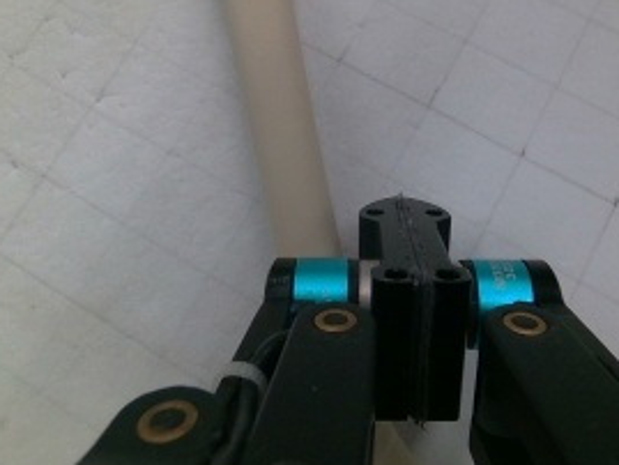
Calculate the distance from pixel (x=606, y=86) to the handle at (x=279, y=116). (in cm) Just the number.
7.8
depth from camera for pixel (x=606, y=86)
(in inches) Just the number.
4.4
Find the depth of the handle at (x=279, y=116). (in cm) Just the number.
11.8
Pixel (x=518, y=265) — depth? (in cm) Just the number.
7.8
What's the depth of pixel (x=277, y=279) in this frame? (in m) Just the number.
0.081
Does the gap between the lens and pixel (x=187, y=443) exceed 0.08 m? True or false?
False.
